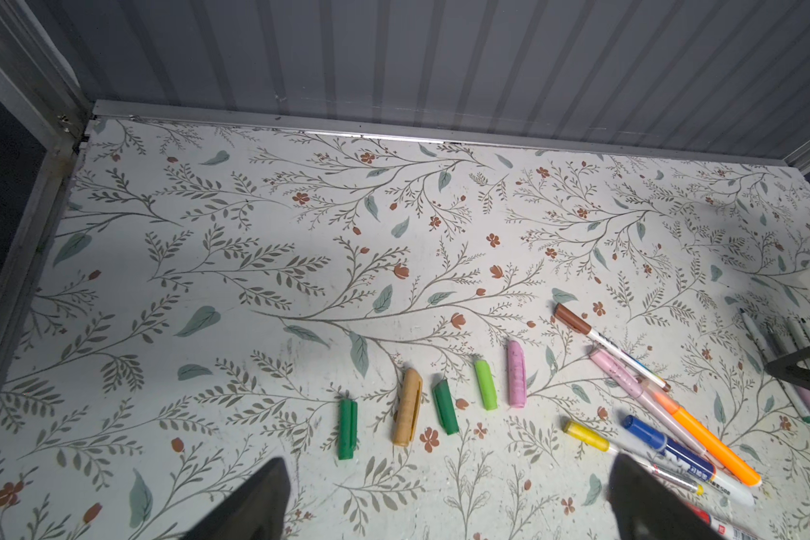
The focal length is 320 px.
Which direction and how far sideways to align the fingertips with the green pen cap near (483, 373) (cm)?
Approximately 3.6 cm to the right.
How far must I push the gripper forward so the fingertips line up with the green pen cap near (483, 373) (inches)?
Looks like 6.7 in.
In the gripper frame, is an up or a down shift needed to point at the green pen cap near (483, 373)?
You'd move down.
